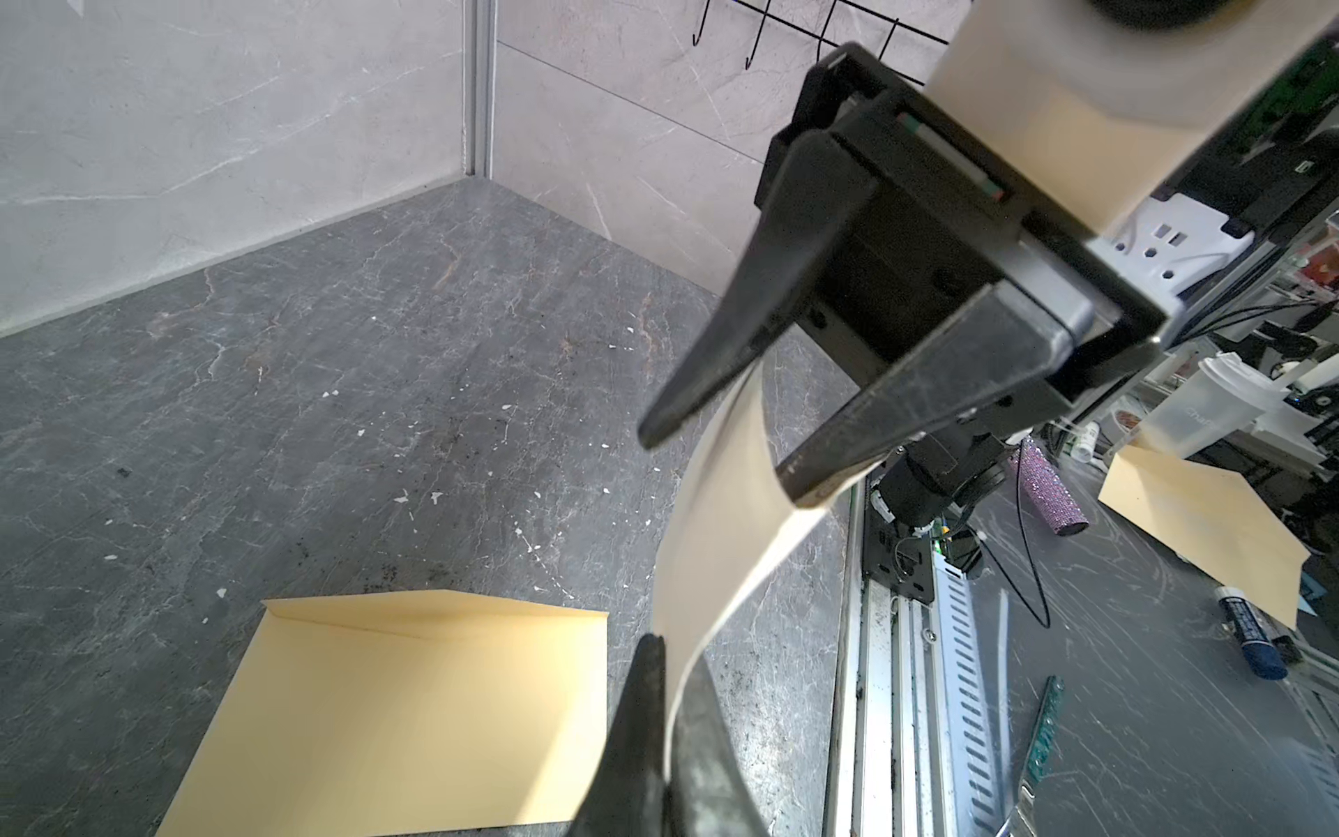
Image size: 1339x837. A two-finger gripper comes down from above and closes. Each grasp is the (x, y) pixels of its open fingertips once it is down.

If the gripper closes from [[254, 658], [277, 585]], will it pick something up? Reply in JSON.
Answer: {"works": false, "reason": "off_balance"}

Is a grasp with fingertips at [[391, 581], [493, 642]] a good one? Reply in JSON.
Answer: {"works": true}

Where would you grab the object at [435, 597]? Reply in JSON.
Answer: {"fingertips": [[395, 649], [427, 579]]}

